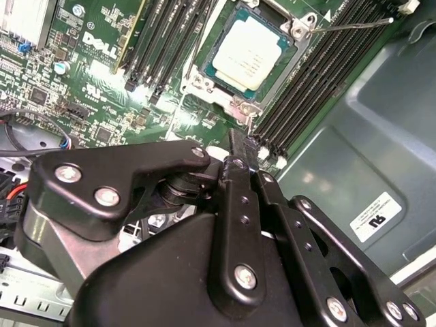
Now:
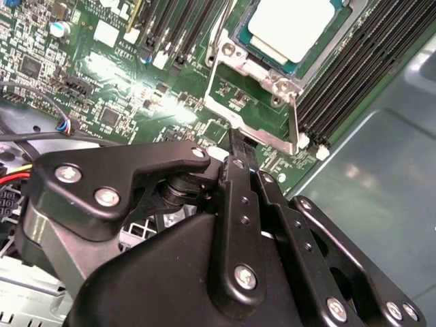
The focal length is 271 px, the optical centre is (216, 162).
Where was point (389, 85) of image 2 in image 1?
[335, 106]
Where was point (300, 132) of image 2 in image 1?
[261, 146]
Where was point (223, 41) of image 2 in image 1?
[194, 74]
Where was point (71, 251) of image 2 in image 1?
on the gripper
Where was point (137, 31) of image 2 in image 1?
[123, 70]
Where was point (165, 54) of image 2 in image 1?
[146, 86]
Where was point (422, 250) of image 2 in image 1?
hidden
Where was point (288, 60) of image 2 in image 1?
[247, 89]
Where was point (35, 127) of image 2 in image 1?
[41, 143]
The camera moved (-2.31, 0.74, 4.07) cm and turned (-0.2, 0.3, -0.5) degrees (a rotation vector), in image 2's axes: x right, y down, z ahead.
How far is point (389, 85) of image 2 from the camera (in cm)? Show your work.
Match in image 1: (335, 106)
Lens distortion: small
Corrected for the turn = (335, 106) rotated by (0.2, -0.3, 0.5) degrees = (334, 106)
Parallax in x = 334 - 389 = -55 px
Pixels from centre = 334 - 216 = 118 px
Depth = (focal length · move right - pixels from centre · move ahead) / parallax = (271 · (-2.31) - 118 · 4.07) / (-55) = (-626.01 - 480.26) / (-55) = -1106.27 / (-55) = 20.1 cm
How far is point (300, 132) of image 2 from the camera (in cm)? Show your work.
Match in image 1: (261, 146)
Lens distortion: small
Corrected for the turn = (261, 146) rotated by (0.2, -0.3, 0.5) degrees = (260, 145)
Parallax in x = 260 - 300 = -40 px
Pixels from centre = 260 - 216 = 44 px
Depth = (focal length · move right - pixels from centre · move ahead) / parallax = (271 · (-2.31) - 44 · 4.07) / (-40) = (-626.01 - 179.08) / (-40) = -805.09 / (-40) = 20.1 cm
